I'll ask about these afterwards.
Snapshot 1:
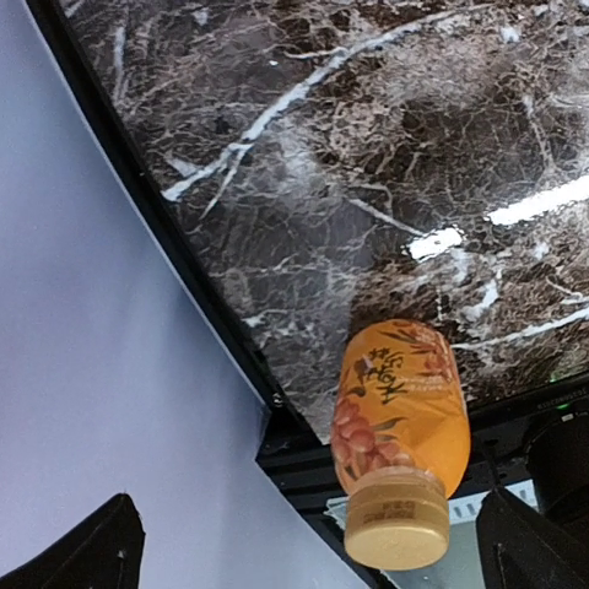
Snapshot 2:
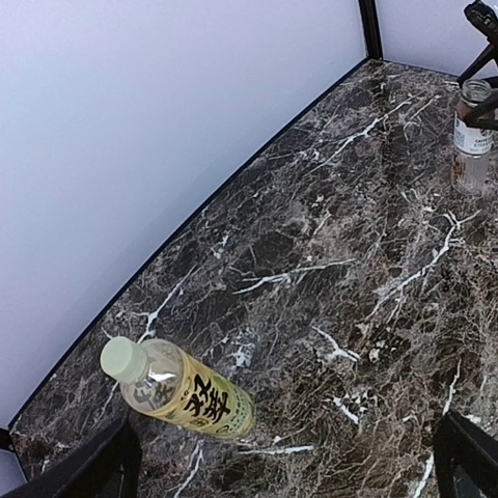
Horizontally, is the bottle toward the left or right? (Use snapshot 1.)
Right

